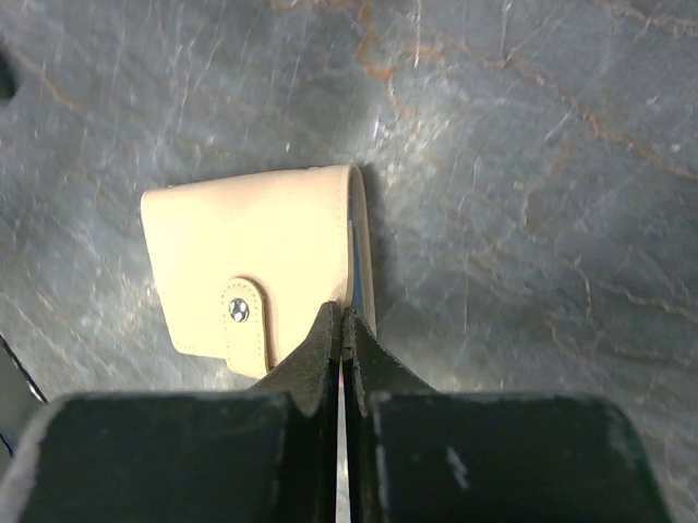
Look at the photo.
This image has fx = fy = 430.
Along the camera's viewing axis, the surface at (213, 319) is 186 mm out.
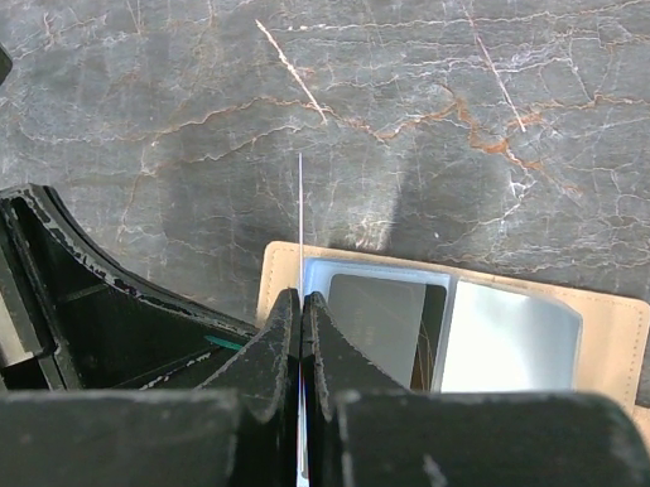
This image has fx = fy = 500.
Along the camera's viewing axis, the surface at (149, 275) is 275 mm out.
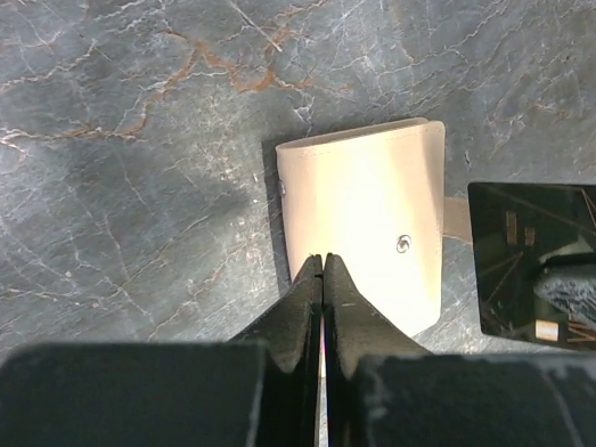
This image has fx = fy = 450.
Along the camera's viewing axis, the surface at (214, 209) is 171 mm out.
